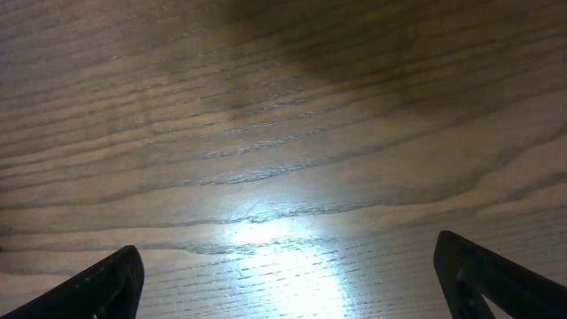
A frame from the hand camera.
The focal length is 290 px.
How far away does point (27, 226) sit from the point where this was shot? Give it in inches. About 7.2 inches.
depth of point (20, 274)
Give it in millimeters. About 191 millimeters.
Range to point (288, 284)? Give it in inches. About 7.1 inches.
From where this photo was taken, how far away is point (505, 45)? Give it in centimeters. About 14.3 centimeters.
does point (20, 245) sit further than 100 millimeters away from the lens Yes.
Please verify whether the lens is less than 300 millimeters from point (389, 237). Yes.
